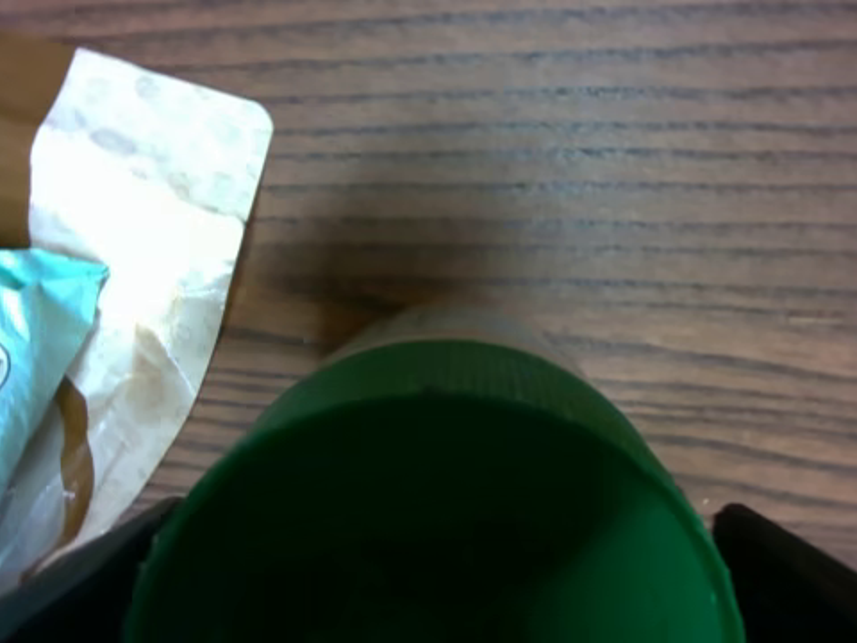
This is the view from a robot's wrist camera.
> For pointing straight at the snack bag at pixel (0, 304), is the needed shift up or down in the camera frame?
up
> If you want to line up with the snack bag at pixel (0, 304), is it a left or a right move?
left
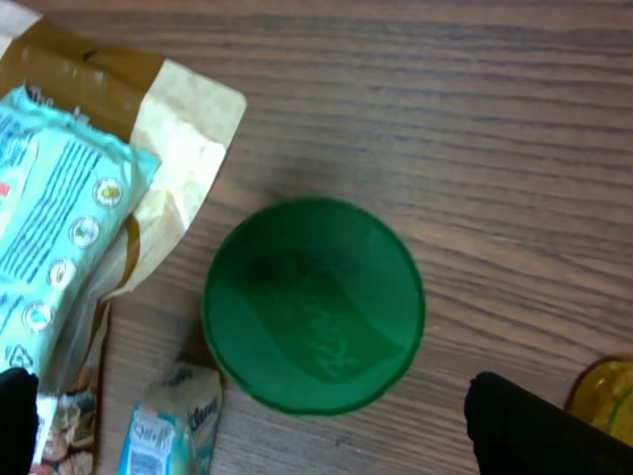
> For pointing straight at the snack bag at pixel (170, 436), is the needed shift up or down in the camera frame?
down
> If you want to line up with the snack bag at pixel (170, 436), is it a left or a right move?
left
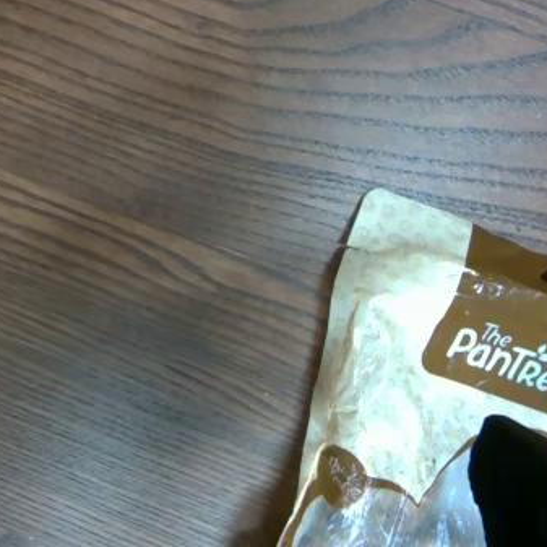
> If you want to line up with the tan snack bag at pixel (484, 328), is it a left or a right move?
right
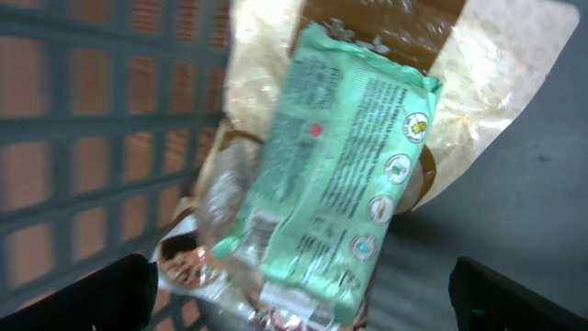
> If you want to line up with the green Kleenex tissue pack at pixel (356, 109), is it a left or a right move?
right
